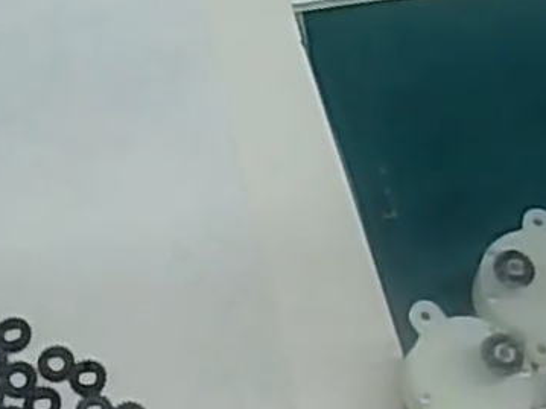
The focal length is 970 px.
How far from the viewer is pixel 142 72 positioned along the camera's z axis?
32.4cm

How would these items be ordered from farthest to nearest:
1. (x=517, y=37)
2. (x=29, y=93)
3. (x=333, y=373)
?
(x=517, y=37)
(x=29, y=93)
(x=333, y=373)

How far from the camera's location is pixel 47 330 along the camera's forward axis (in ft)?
0.924

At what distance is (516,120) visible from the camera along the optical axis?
333 mm

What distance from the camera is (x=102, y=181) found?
305mm

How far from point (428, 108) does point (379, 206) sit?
0.043 meters

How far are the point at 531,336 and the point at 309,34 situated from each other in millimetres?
129

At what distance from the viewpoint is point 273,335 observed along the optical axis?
290 mm

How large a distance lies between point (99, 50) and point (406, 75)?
0.348 ft

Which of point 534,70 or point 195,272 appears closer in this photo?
point 195,272

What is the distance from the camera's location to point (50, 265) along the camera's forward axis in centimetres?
29.0

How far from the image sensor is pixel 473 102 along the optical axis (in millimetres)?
336

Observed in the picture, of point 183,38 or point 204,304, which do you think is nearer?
point 204,304

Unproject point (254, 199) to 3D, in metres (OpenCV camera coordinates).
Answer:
(-0.006, -0.002, 0.309)

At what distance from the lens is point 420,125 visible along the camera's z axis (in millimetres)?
329

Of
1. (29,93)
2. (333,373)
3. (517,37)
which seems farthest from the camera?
(517,37)

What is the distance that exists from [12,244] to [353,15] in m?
0.145

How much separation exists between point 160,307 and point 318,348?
4.8 cm

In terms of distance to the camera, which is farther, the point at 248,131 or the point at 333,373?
the point at 248,131

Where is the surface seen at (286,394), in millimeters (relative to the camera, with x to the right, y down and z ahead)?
(3, 54, 283)

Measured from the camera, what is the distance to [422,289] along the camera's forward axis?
0.983ft

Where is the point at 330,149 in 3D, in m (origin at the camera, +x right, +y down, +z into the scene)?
(0.019, -0.018, 0.319)

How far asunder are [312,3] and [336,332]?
0.121 meters
